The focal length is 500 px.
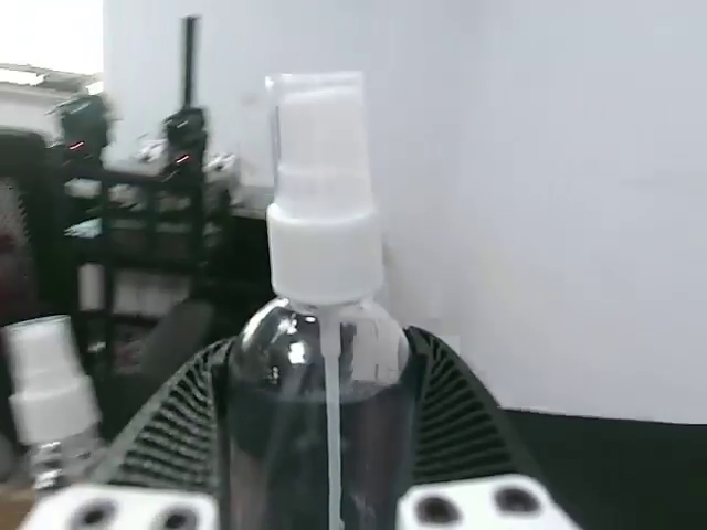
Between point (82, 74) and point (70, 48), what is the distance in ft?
0.380

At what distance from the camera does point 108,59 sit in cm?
173.3

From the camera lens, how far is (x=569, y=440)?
1.247 ft

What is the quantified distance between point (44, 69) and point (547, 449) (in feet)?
7.920

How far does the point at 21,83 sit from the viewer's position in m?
2.098

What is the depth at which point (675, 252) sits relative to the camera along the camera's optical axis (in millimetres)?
601

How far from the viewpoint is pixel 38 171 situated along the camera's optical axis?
0.453m

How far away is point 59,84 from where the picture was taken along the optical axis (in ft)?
6.894

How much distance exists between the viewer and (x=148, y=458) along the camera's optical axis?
0.290 feet

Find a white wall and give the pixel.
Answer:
[586, 199]

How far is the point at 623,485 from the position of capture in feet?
1.103

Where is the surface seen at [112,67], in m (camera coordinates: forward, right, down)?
(1.738, -0.809, -0.669)

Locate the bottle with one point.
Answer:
(315,332)

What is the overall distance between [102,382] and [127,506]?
15.26 inches

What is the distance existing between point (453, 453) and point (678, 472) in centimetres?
35.4

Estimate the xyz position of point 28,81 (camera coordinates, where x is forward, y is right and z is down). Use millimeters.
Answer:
(2097, -1331, -755)
